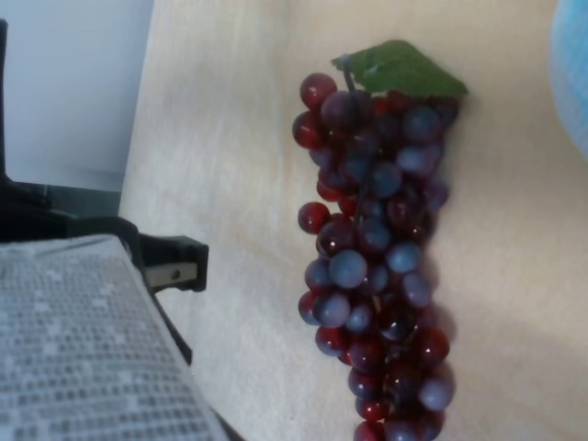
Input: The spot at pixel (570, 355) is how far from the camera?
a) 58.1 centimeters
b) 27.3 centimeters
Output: b) 27.3 centimeters
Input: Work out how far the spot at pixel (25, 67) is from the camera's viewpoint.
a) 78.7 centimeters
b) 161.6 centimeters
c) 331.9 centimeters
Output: a) 78.7 centimeters
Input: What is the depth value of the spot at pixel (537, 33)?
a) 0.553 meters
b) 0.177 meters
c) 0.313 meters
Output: c) 0.313 meters
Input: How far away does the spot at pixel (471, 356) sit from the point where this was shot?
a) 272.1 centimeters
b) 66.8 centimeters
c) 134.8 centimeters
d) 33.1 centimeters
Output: d) 33.1 centimeters
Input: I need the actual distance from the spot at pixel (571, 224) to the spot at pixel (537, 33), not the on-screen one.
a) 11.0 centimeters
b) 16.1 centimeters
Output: a) 11.0 centimeters
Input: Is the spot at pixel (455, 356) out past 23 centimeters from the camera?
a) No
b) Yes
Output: b) Yes
